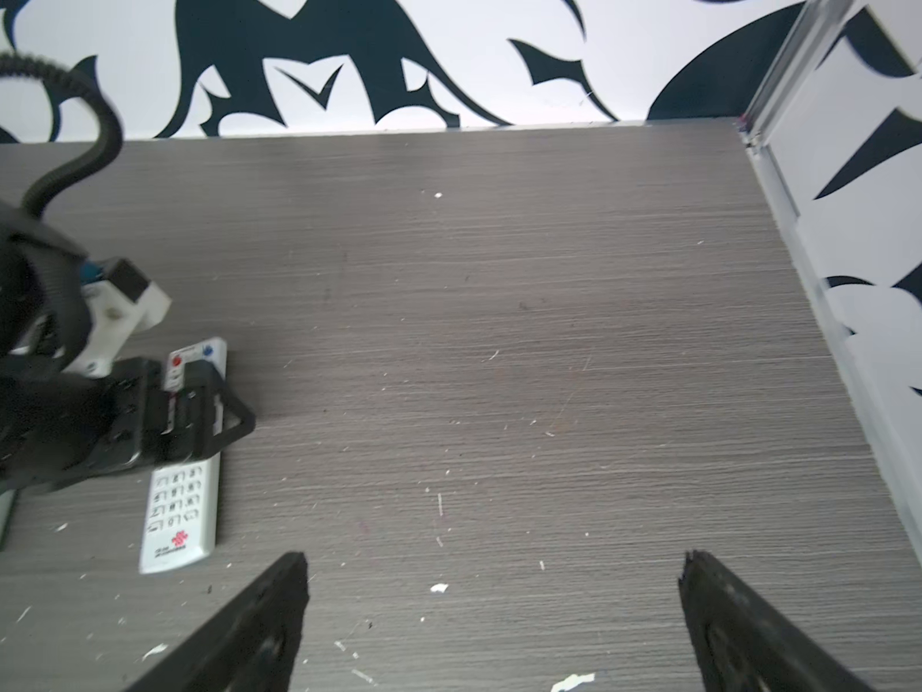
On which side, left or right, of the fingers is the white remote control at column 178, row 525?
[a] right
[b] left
b
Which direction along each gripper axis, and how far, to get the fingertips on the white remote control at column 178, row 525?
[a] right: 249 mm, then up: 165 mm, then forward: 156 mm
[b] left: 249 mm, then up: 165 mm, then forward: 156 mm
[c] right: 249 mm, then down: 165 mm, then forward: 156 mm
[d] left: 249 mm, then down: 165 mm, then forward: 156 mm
d
